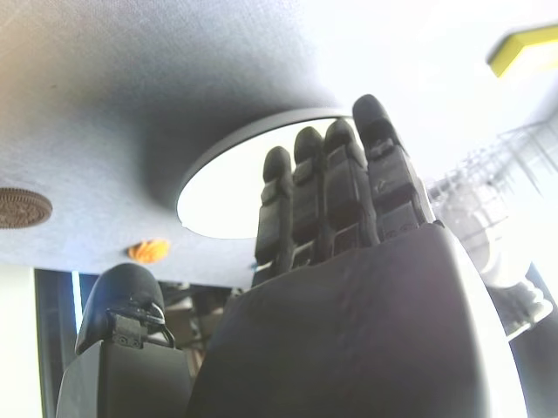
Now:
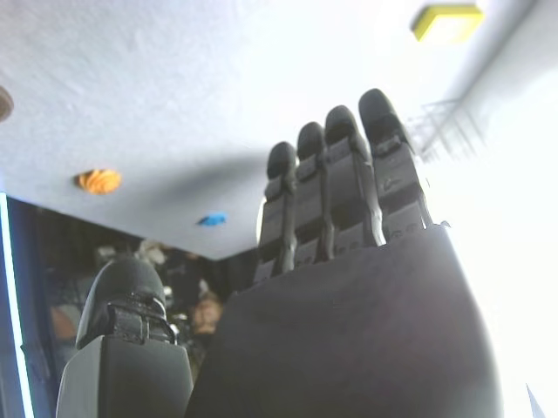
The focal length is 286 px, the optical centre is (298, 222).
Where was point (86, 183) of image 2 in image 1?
[136, 254]
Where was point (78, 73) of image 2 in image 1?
[111, 170]
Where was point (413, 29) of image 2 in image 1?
[491, 62]
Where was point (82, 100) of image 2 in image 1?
[119, 191]
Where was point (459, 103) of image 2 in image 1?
[546, 125]
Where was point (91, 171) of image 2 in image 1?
[140, 243]
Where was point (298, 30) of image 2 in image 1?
[345, 91]
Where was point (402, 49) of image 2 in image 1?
[474, 85]
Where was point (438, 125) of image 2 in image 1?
[517, 150]
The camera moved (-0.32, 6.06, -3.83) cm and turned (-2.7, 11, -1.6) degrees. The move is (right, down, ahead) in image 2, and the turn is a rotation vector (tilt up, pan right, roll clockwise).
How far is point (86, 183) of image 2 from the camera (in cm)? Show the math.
In image 1: (136, 254)
Lens distortion: small
With the camera's turn undone = (136, 254) rotated by (2.7, -11, 1.6) degrees = (54, 238)
Shift in y = 238 - 183 = 55 px
Pixels from centre = 238 - 222 = 16 px
Depth = (focal length × move down - pixels from centre × move ahead) / shift = (286 × 6.06 - 16 × (-3.83)) / 55 = (1733.16 - (-61.28)) / 55 = 1794.44 / 55 = 32.6 cm
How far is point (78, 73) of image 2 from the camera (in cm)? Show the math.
In image 1: (111, 170)
Lens distortion: small
With the camera's turn undone = (111, 170) rotated by (2.7, -11, 1.6) degrees = (19, 139)
Shift in y = 139 - 73 = 66 px
Pixels from centre = 139 - 222 = -83 px
Depth = (focal length × move down - pixels from centre × move ahead) / shift = (286 × 6.06 - (-83) × (-3.83)) / 66 = (1733.16 - 317.89) / 66 = 1415.27 / 66 = 21.4 cm
